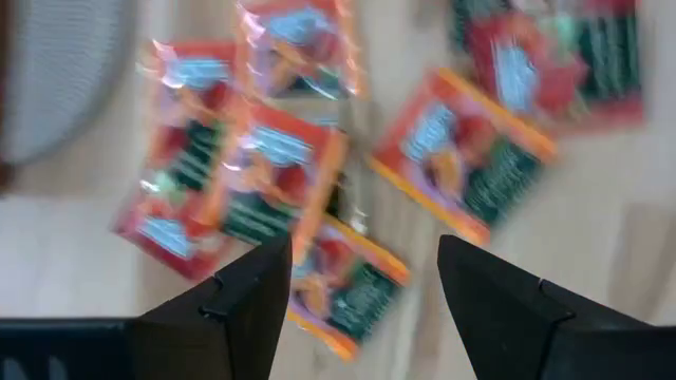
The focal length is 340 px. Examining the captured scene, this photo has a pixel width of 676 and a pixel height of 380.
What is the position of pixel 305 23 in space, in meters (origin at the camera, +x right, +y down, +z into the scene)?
(-0.019, -0.092, 0.186)

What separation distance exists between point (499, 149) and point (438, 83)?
4.7 cm

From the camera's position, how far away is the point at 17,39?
0.676 ft

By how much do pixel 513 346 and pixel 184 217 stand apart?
0.18 m

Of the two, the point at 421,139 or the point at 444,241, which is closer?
the point at 444,241

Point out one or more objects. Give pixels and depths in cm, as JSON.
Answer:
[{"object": "sachets", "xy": [268, 181], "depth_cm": 18.9}]

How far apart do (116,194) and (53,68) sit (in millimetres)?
85

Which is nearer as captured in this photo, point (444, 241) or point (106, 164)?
point (444, 241)

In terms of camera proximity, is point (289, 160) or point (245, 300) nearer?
point (245, 300)

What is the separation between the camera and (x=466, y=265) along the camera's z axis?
88 millimetres

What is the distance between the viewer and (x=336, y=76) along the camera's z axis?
187 millimetres

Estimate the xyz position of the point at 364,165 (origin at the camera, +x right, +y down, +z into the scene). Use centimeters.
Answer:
(1.4, -1.5, 19.0)

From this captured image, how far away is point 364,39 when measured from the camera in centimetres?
18.7

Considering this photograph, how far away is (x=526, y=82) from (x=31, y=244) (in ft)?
1.03

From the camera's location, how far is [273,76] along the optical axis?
0.19 meters

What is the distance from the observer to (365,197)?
19.1 centimetres

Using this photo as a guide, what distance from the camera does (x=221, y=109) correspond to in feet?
0.64

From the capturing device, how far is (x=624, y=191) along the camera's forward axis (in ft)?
0.57
